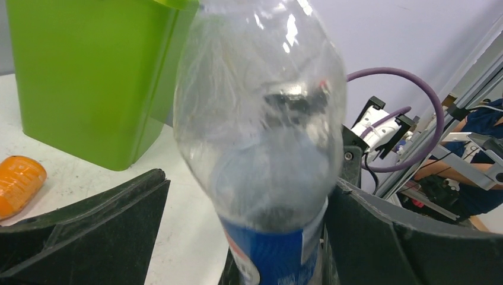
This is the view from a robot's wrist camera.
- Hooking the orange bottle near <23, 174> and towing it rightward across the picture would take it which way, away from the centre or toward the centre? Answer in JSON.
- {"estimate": "toward the centre"}
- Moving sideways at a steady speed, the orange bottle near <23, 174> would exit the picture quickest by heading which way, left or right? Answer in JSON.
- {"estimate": "left"}
